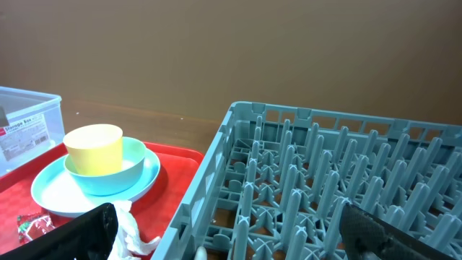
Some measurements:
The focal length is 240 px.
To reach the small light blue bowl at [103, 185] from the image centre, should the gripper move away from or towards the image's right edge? Away from
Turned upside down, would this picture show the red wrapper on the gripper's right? Yes
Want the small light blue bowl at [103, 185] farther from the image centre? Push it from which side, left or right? Right
